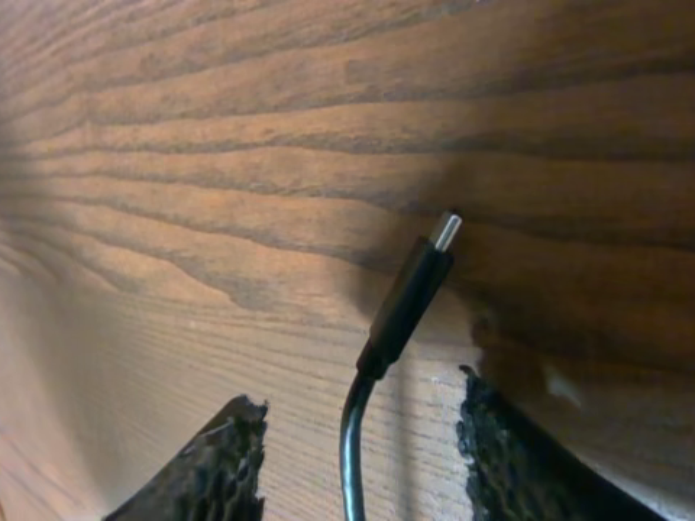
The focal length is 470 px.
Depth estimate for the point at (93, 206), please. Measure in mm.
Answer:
Looks like 196 millimeters.
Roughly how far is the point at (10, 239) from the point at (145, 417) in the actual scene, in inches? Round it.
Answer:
Somewhere around 6 inches.
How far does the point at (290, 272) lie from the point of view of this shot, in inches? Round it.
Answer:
I'd say 5 inches.
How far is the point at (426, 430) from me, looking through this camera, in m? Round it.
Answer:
Roughly 0.11 meters.
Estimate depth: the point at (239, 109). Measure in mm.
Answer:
Maybe 122 millimeters.
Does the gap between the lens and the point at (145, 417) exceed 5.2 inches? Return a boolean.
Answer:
true
